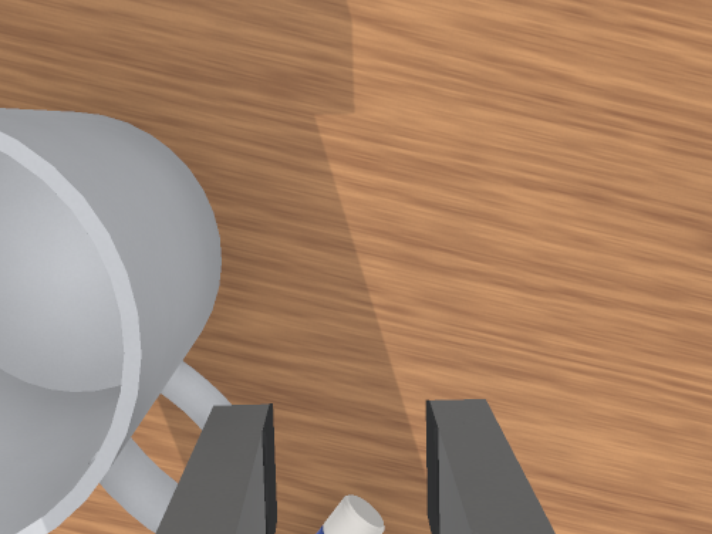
fingertips to the mug	117 millimeters
fingertips to point (100, 422)	74 millimeters
fingertips to point (186, 26)	129 millimeters
